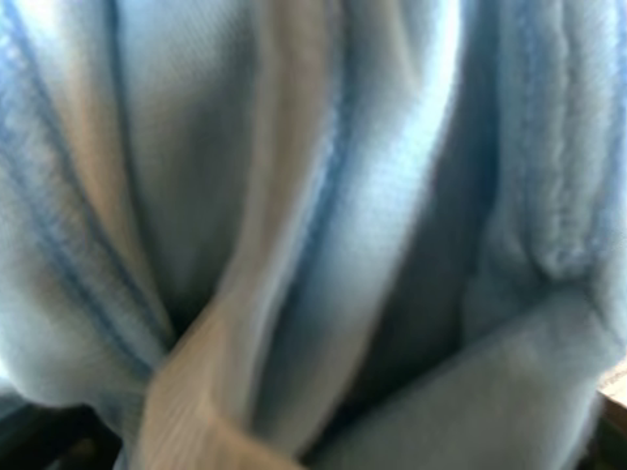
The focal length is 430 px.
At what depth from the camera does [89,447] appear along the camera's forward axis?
0.082m

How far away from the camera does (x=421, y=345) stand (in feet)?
0.268

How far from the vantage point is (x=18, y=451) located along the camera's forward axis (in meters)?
0.064

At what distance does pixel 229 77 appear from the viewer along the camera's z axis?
0.074 meters

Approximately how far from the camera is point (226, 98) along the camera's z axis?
0.075 metres

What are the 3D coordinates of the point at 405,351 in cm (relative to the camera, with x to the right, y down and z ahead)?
(1.8, 2.3, 8.2)

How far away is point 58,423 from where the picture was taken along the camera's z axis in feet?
0.239

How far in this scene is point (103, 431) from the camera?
85mm

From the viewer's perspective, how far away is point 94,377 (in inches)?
3.14

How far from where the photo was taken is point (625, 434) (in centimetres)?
6.4
